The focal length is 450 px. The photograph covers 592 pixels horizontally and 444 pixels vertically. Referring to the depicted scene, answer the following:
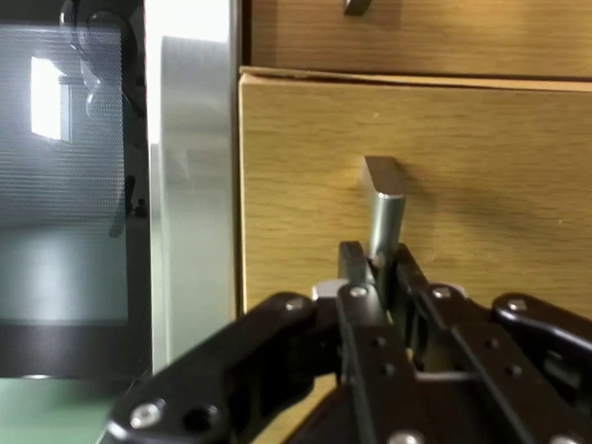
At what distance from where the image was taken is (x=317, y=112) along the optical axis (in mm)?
179

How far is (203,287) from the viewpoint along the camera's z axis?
0.22 meters

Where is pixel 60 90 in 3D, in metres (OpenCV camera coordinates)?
(-0.205, -0.114, 0.391)

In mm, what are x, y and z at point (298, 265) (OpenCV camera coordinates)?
(1, 19, 198)

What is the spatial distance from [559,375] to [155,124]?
0.592ft

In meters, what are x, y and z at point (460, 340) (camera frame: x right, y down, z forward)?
(0.036, 0.026, 0.099)

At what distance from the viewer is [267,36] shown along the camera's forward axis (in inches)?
8.94

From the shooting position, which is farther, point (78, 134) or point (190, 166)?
point (78, 134)

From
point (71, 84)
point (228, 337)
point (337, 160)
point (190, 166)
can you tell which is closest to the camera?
point (228, 337)

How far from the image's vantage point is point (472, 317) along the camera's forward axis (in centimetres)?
11.4

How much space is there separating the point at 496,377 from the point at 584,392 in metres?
0.03

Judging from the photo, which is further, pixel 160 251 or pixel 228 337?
pixel 160 251

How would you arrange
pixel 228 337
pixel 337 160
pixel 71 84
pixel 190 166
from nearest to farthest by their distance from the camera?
pixel 228 337
pixel 337 160
pixel 190 166
pixel 71 84

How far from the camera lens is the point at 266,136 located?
182 mm

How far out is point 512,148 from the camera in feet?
0.62

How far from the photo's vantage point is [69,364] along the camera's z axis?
42.1 centimetres

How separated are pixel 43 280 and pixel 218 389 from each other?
388 millimetres

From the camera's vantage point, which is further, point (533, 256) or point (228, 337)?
point (533, 256)

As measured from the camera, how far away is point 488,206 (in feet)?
0.64

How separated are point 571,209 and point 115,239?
357mm

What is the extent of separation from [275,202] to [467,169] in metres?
0.08

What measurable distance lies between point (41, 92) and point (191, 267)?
27.6cm

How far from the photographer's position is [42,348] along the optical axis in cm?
41.9
